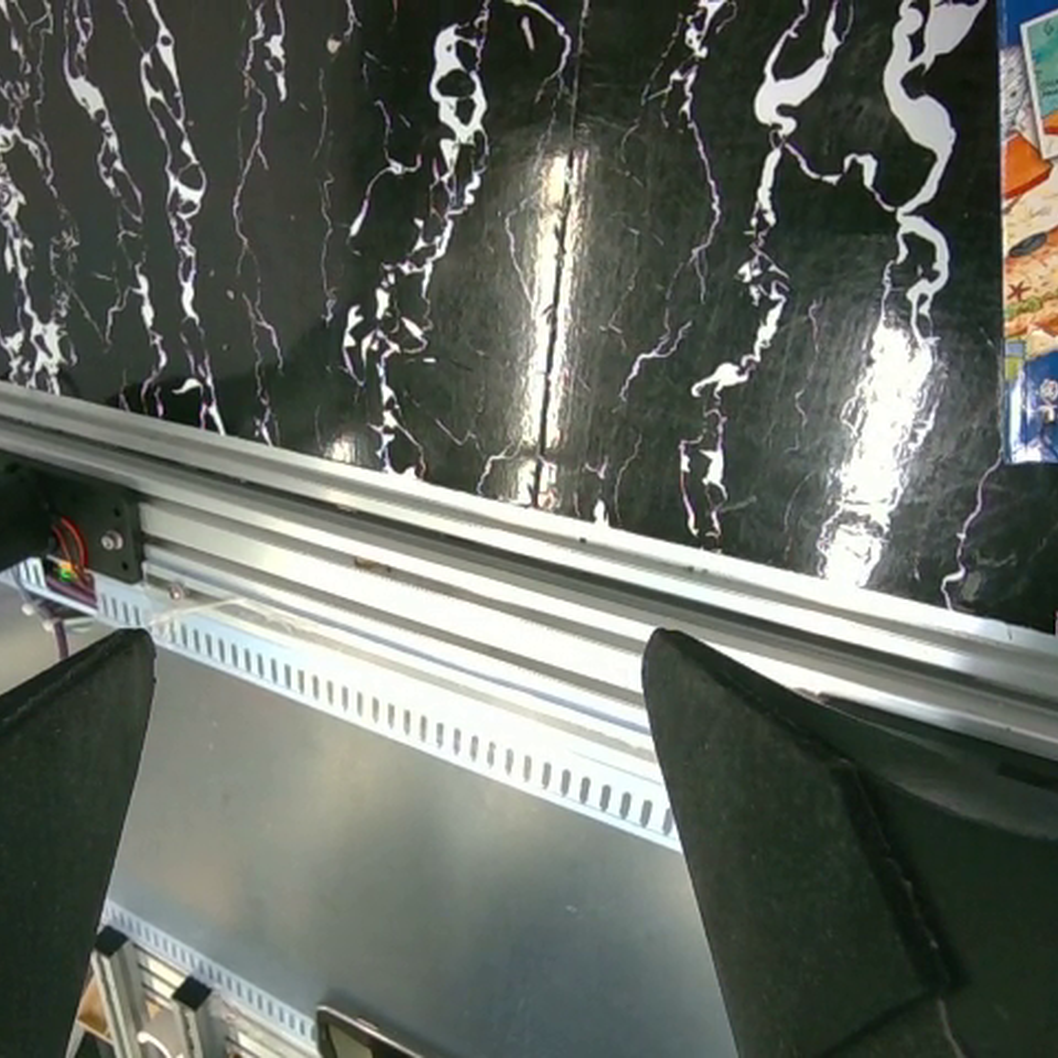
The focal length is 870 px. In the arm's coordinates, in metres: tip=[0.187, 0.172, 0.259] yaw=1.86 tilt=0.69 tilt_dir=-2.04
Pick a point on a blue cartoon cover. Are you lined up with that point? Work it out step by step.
Blue cartoon cover: at (1050, 42)
Where the gripper would land if lowered straight down: (723, 367)
Gap right in the image ≈ 0.083 m
Gap up in the image ≈ 0.106 m
Image right, in the arm's axes = (cos(yaw), sin(yaw)) = (cos(1.86), sin(1.86)) = (-0.285, 0.958)
Image up, in the arm's axes = (-sin(yaw), cos(yaw)) = (-0.958, -0.285)
Move = gap right * image right + gap up * image up = 0.083 * (-0.285, 0.958) + 0.106 * (-0.958, -0.285) = (-0.125, 0.049) m
Target = tip + move = (0.187, 0.172) + (-0.125, 0.049) = (0.062, 0.221) m
Distance to move = sqrt((-0.125)^2 + 0.049^2) = 0.134 m
Lined up (within 0.02 m)? 0.134 >= 0.02, so no
